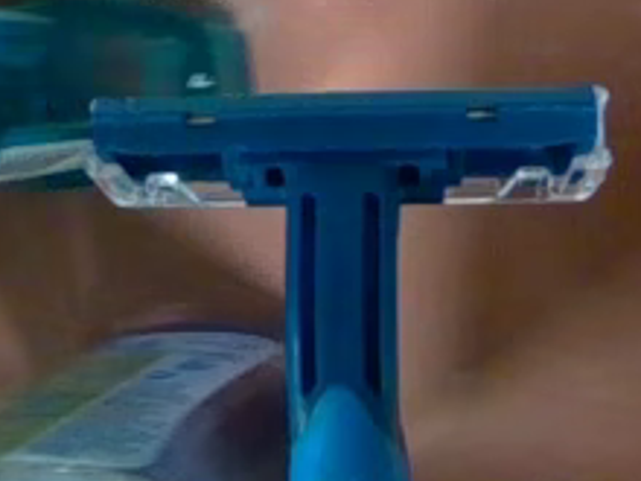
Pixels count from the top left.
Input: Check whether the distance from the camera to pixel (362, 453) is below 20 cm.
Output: yes
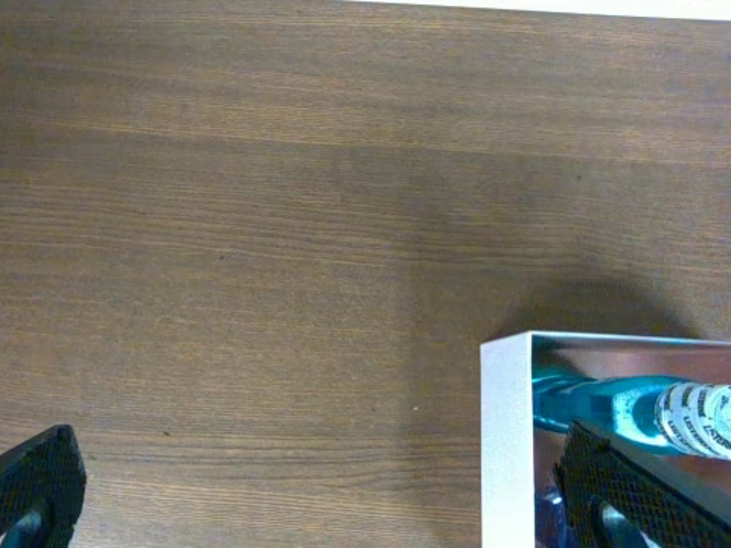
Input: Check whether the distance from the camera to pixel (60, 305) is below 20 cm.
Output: no
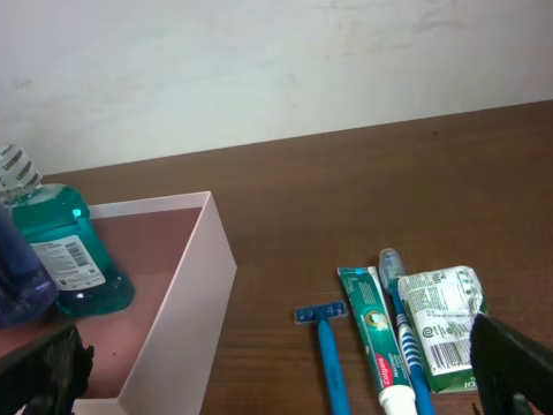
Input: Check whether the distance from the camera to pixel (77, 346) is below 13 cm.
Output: yes
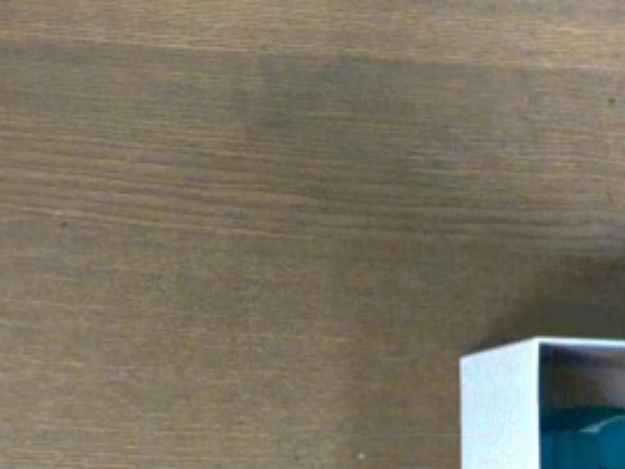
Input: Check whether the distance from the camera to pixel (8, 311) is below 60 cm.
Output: yes
